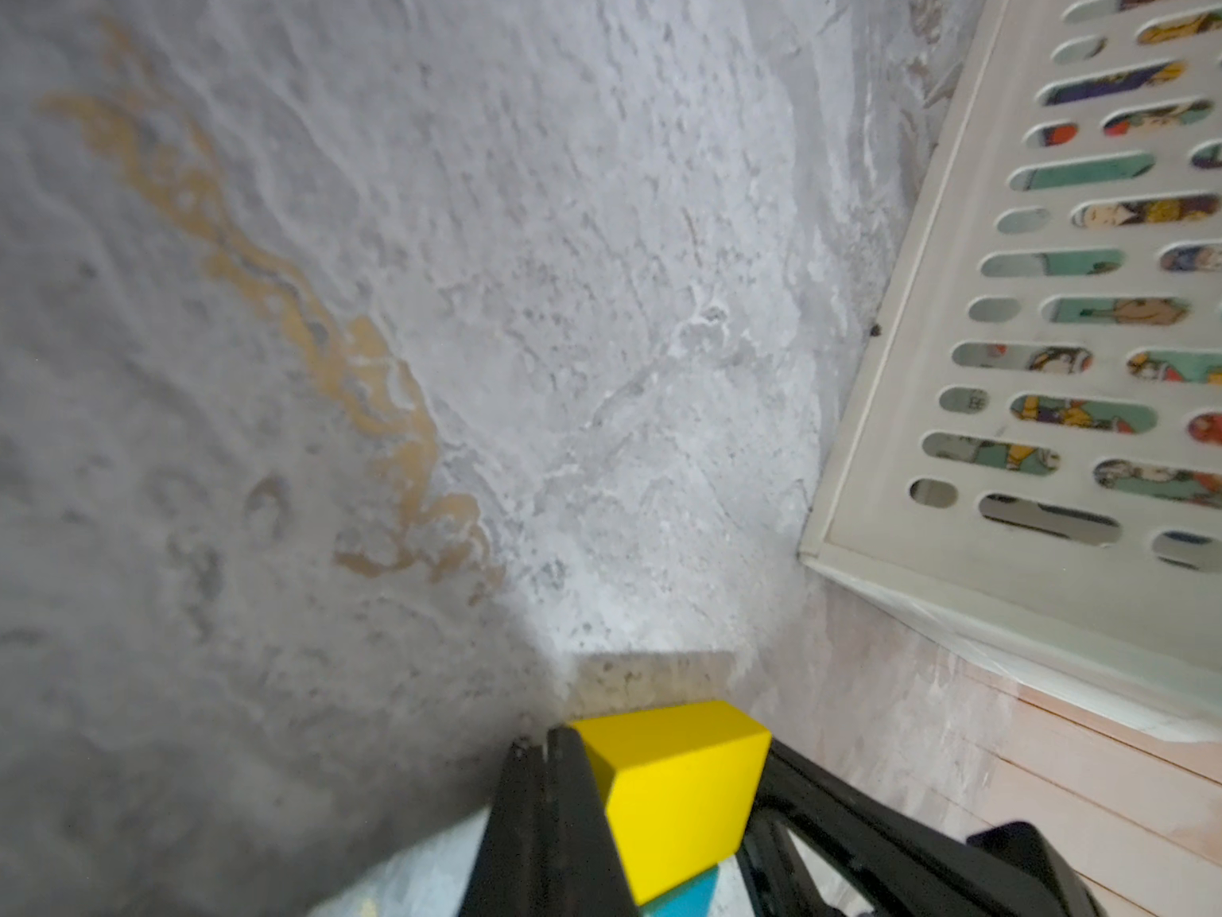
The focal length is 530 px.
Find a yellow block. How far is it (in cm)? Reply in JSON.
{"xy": [678, 763], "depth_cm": 10.4}
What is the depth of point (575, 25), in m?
0.076
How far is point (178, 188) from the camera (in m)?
0.052
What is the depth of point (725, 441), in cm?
12.1
